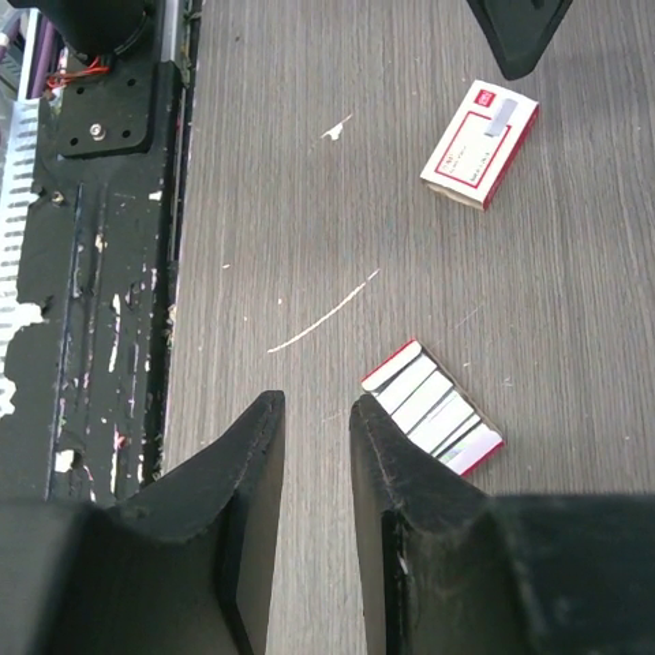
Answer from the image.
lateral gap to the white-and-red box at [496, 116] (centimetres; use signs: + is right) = +10.0
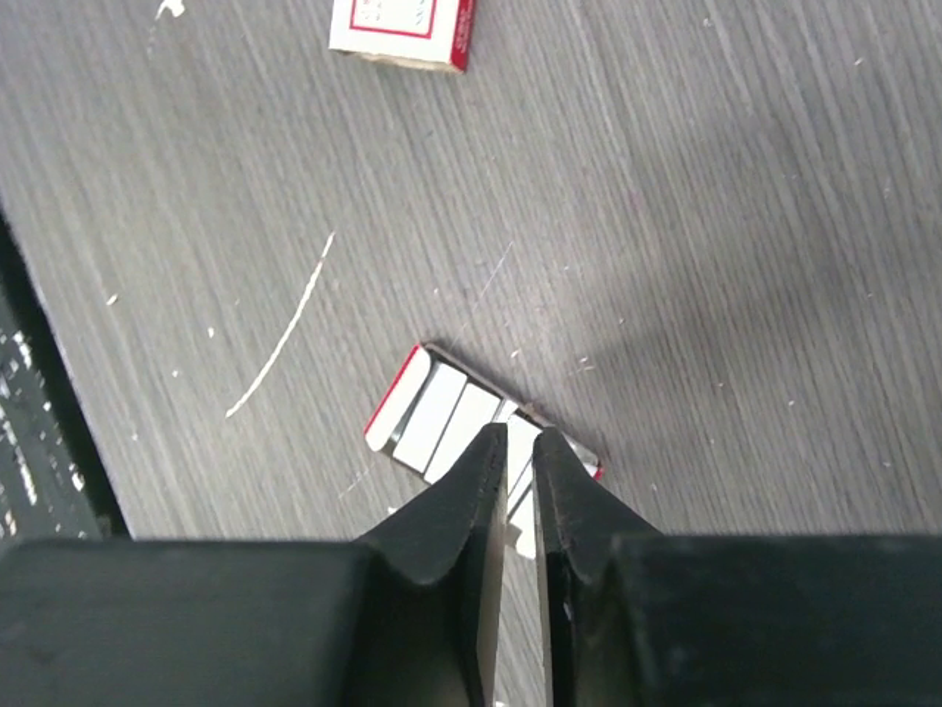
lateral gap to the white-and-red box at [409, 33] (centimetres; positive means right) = -3.2
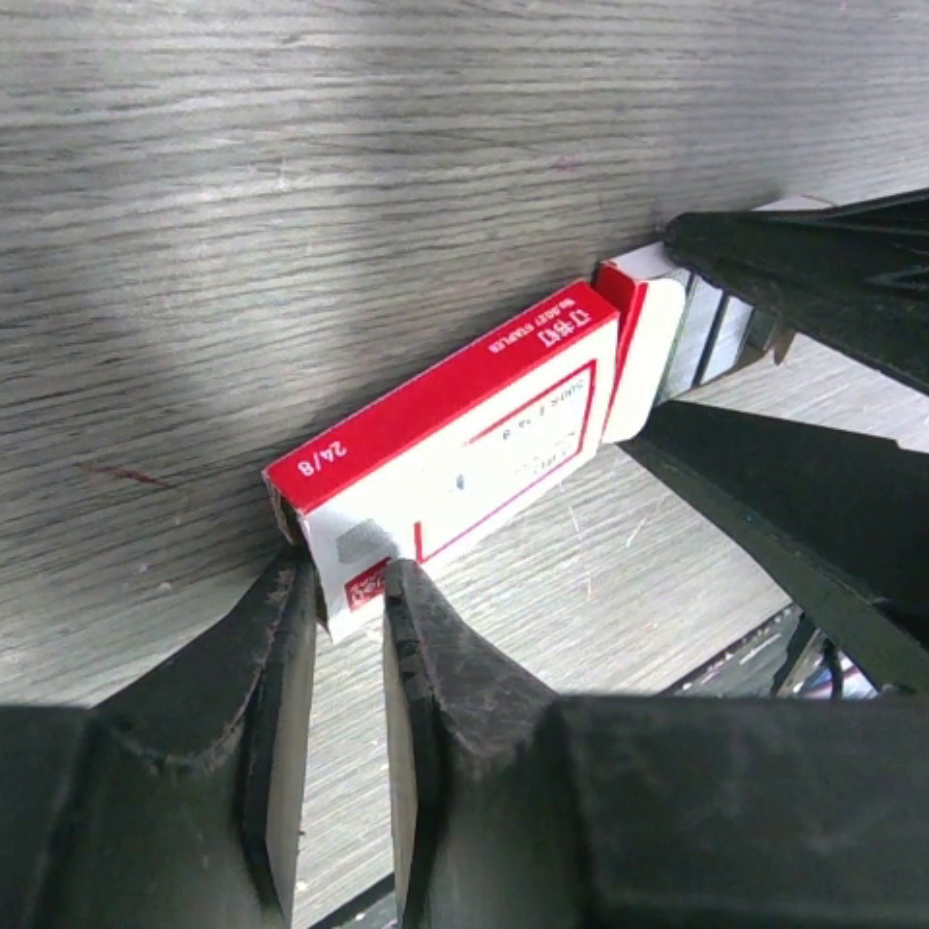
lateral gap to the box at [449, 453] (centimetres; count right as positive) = +1.8
